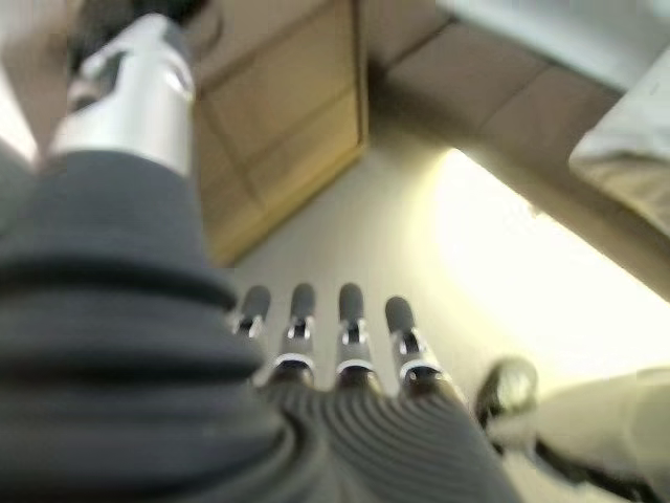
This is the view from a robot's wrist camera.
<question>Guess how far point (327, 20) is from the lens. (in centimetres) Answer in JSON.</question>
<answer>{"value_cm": 47.7}</answer>
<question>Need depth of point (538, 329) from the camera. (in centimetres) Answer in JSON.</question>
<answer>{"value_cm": 54.3}</answer>
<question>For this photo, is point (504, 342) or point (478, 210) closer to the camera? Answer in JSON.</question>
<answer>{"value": "point (504, 342)"}</answer>
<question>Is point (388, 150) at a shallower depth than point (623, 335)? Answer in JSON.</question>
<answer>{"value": false}</answer>
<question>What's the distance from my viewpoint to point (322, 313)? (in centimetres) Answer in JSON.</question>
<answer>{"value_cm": 61.8}</answer>
